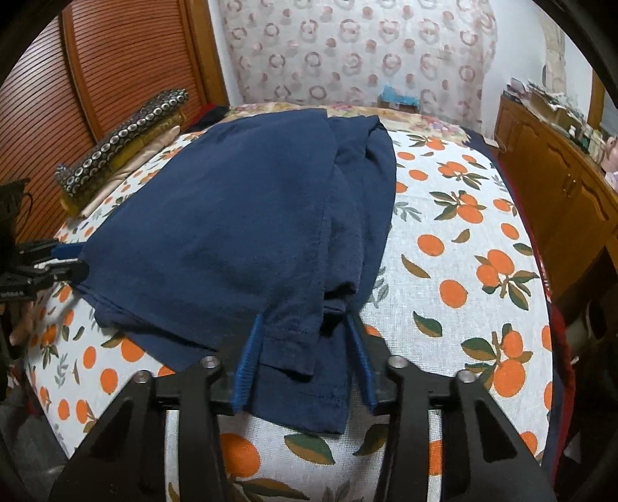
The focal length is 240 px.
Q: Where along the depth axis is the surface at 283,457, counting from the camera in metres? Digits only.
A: 0.080
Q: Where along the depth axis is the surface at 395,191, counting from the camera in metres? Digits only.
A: 0.190
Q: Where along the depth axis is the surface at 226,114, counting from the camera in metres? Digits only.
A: 1.170
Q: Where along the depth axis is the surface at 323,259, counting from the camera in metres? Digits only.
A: 0.125
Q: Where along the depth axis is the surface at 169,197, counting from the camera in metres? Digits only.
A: 0.187
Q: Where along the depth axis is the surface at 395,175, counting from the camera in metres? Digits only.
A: 0.201
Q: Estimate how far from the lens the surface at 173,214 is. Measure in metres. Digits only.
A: 0.164
